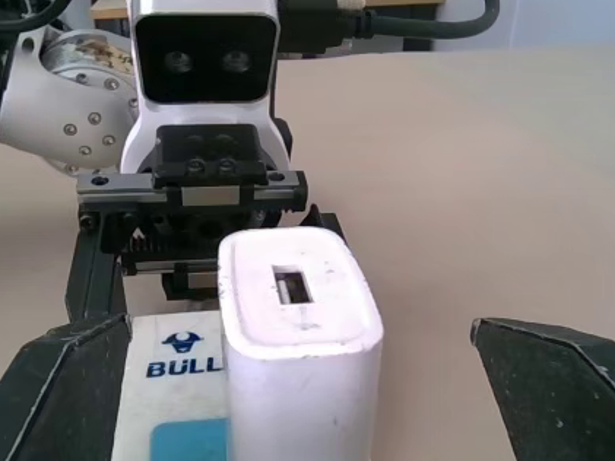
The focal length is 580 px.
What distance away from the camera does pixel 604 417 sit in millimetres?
71

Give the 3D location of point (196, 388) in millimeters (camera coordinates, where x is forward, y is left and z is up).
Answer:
(142, 28, -40)

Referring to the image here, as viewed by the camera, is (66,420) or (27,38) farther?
(27,38)

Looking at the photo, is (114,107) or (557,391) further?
(114,107)

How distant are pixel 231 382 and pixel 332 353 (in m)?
0.019

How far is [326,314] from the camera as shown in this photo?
0.098 meters

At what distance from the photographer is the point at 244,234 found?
121 millimetres

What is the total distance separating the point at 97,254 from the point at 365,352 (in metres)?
0.120

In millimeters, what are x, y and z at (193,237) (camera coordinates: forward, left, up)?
(200, 40, -2)

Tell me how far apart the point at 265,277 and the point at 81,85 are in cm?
17.6

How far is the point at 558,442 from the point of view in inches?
3.14

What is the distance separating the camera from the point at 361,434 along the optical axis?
0.318 feet

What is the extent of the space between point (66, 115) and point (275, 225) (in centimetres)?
10.9

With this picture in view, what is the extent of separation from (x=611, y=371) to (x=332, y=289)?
4.6 centimetres

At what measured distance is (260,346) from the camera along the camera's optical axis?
0.090 metres

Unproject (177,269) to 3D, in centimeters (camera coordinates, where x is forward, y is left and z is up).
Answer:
(20.3, 4.7, -1.4)

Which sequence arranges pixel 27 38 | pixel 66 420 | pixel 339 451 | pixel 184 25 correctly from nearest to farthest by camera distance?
1. pixel 66 420
2. pixel 339 451
3. pixel 184 25
4. pixel 27 38

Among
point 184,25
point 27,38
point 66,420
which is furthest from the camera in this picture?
point 27,38

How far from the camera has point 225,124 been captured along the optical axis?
0.206 meters

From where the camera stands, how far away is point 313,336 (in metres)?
0.092

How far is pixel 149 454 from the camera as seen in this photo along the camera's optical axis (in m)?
0.124
